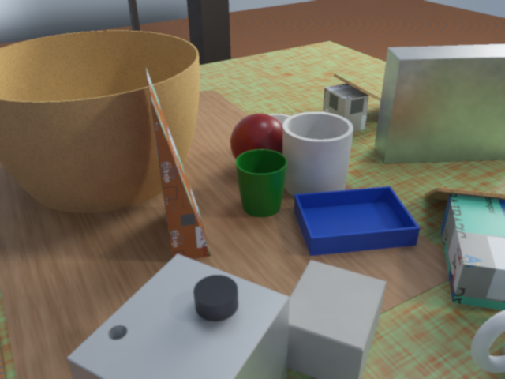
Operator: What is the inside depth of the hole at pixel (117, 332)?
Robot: 0.8 cm
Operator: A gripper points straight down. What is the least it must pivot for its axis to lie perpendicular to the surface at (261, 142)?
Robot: 63 degrees
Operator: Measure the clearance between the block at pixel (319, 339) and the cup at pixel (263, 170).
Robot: 11.3 cm
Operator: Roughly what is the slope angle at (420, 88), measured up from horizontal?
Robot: 90 degrees
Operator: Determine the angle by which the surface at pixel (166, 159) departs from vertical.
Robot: 0 degrees
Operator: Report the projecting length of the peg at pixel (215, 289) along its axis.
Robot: 1.2 cm
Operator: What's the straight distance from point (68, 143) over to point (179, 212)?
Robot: 11.8 cm
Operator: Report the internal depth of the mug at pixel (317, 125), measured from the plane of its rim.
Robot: 6.8 cm
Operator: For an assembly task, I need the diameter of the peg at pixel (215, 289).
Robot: 2.5 cm
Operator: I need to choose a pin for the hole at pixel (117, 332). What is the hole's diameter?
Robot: 1.0 cm
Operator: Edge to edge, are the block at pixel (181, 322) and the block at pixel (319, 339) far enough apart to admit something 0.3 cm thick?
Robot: yep
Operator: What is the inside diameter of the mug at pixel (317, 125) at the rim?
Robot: 6.4 cm
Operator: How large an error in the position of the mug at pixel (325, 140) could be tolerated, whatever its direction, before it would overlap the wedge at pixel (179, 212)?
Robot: 9.8 cm
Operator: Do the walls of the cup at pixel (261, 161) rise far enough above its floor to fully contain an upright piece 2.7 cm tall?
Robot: yep
